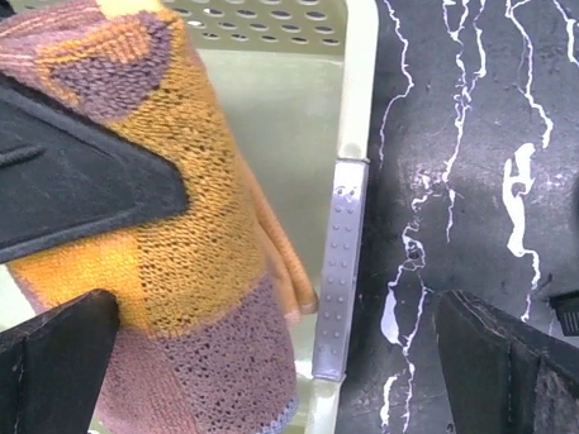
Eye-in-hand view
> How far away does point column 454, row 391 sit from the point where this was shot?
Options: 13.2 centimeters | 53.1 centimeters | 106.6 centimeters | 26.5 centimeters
13.2 centimeters
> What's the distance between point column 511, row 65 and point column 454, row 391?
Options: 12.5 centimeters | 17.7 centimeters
17.7 centimeters
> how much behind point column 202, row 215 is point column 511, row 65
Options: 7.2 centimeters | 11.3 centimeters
11.3 centimeters
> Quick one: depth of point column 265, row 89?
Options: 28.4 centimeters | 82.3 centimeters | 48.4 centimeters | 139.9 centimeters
28.4 centimeters
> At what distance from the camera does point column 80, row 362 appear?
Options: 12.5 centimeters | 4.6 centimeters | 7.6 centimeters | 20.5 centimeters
12.5 centimeters
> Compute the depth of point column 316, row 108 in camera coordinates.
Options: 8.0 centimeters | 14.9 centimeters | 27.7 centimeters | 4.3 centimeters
27.7 centimeters
